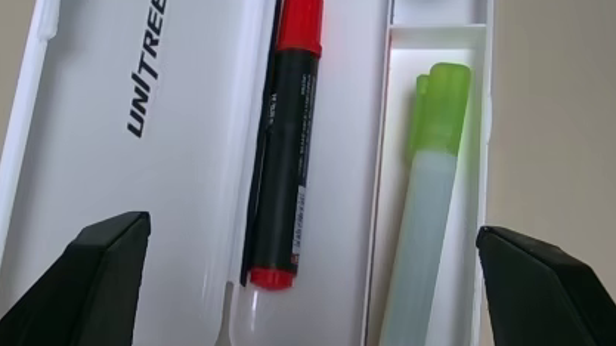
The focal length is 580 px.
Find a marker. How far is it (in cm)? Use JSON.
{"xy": [285, 142], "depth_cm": 21.8}
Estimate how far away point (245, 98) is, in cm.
22.8
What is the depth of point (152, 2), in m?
0.199
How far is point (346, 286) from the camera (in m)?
0.214
